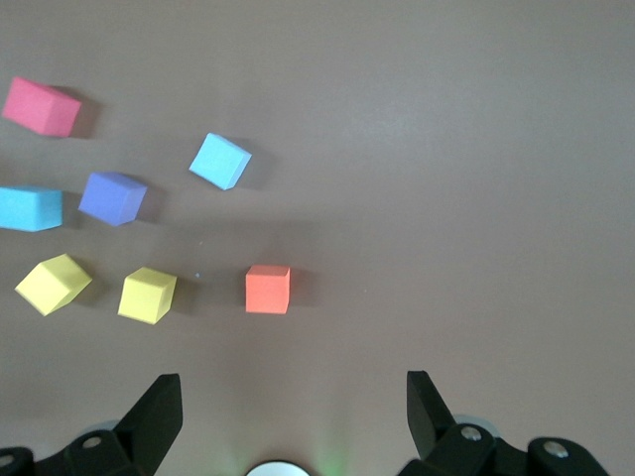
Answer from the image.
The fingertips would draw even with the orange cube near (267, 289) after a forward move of 42.0cm.
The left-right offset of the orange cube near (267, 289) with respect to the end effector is 6.5cm to the left.
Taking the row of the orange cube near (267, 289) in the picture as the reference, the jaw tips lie below it.
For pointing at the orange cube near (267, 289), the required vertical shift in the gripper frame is down.
